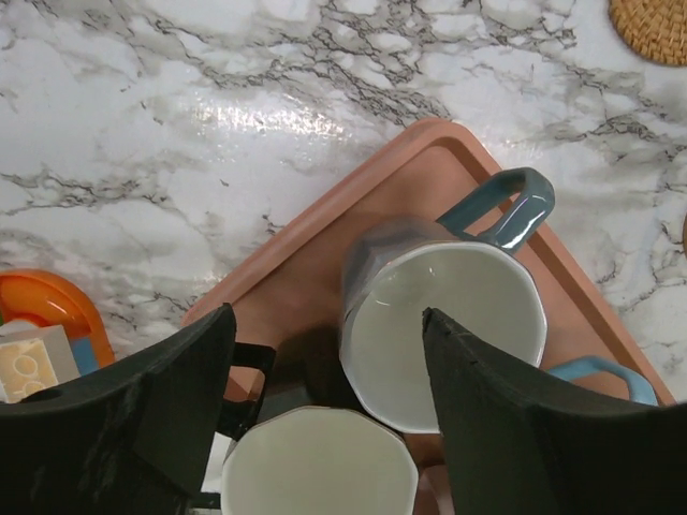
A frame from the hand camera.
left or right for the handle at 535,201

right

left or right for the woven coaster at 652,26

right

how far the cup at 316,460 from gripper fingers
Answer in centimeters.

7.0 cm

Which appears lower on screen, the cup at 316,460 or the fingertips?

the cup at 316,460

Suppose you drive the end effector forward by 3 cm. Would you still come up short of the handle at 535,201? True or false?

true

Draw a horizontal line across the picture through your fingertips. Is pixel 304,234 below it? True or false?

false

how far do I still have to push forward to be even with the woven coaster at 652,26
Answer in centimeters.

19.4 cm

